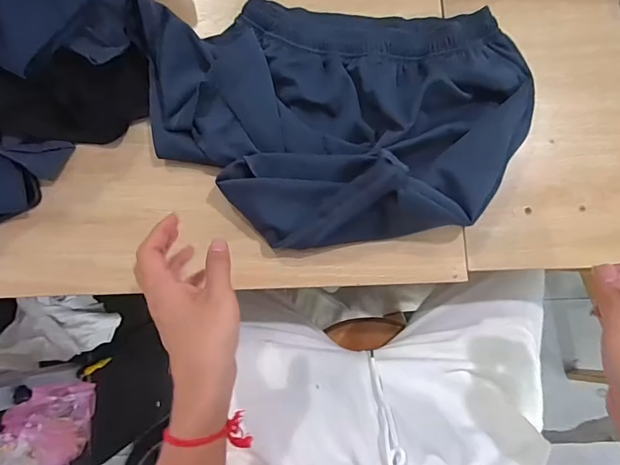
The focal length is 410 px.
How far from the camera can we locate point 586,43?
518 millimetres

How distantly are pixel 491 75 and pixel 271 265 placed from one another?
367 millimetres

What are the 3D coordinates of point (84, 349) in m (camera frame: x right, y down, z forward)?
(-0.457, 0.236, 0.868)

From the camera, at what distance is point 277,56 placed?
1.656 feet

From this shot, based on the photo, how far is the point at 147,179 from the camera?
20.65 inches

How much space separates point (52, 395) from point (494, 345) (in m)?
0.732

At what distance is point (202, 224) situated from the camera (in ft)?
1.691

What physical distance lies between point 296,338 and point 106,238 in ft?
0.913

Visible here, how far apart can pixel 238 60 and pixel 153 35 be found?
119 millimetres

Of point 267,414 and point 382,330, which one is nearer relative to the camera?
point 267,414

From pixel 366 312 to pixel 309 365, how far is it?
339 millimetres

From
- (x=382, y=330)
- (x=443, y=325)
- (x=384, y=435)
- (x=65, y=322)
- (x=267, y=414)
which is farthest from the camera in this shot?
(x=65, y=322)

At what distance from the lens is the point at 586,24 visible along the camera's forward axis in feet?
1.710

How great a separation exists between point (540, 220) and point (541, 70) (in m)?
0.204

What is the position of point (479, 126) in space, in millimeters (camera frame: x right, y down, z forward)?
(209, -132, 487)

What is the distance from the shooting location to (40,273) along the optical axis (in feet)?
1.721

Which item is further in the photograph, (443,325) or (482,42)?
(443,325)

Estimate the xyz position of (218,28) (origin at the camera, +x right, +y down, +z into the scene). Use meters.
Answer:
(-0.125, -0.280, 0.548)

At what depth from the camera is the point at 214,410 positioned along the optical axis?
34.9cm

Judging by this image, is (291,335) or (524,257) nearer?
(524,257)

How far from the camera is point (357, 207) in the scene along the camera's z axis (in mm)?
453

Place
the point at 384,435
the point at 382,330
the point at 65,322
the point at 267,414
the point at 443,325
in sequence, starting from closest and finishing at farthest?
the point at 384,435
the point at 267,414
the point at 443,325
the point at 382,330
the point at 65,322

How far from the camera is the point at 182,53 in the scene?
0.508 meters
